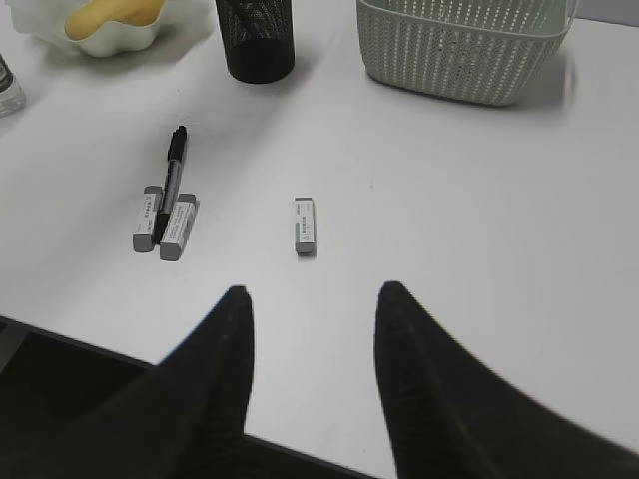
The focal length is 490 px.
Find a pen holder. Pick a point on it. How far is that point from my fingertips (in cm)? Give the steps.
Where the fingertips would meet: pixel (316, 324), depth ≈ 12.1 cm
Pen holder: pixel (256, 27), depth ≈ 46.4 cm
Ahead = object depth - fingertip depth = 46.4 - 12.1 = 34.3 cm
Right of the fingertips ≈ -6.0 cm
Down from the fingertips ≈ -20.9 cm
Straight-line distance = sqrt(ahead^2 + right^2 + down^2) = sqrt(34.3^2 + (-6.0)^2 + (-20.9)^2) = 40.6 cm
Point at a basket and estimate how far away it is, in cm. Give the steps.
Position in the image: (466, 50)
Opposite edges: (361, 52), (554, 52)
Apparent size = 554 - 361 = 193 px
Physical size ≈ 17.3 cm
Distance from the camera = focal length * physical size / apparent size = 490 * 17.3 / 193 = 43.9 cm
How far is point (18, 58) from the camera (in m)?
0.534
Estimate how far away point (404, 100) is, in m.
0.494
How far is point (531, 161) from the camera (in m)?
0.443
